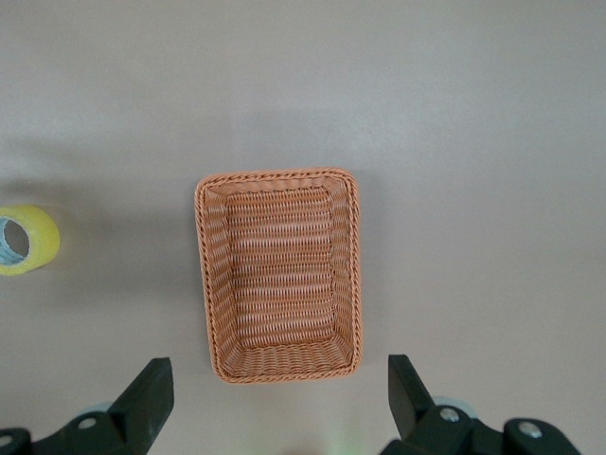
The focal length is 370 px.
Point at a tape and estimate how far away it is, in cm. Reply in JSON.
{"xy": [39, 227], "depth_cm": 57.5}
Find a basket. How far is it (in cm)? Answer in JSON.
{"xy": [278, 231], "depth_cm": 61.2}
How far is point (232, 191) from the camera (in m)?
0.586
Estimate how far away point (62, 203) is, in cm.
60.5
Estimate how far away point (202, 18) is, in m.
0.556
